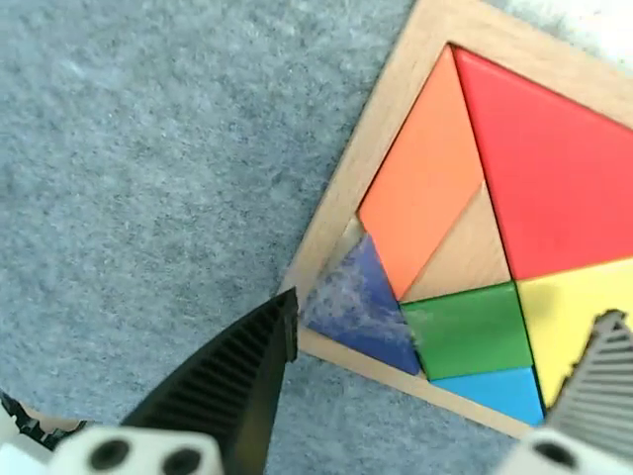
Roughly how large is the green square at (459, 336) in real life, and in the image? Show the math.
Actual size ≈ 3.5 cm
Endpoints: (415, 346), (523, 323)
Apparent size = √((523 - 415)² + (346 - 323)²) = 110 px
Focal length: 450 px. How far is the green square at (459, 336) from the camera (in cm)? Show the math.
Depth = focal length × actual size / apparent size = 450 × 3.5 / 110 = 14.3 cm
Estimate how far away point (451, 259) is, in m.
0.13
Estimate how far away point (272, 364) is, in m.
0.11
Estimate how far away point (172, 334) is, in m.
0.18
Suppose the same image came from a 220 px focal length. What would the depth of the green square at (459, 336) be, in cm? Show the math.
Depth = focal length × actual size / apparent size = 220 × 3.5 / 110 = 7.0 cm
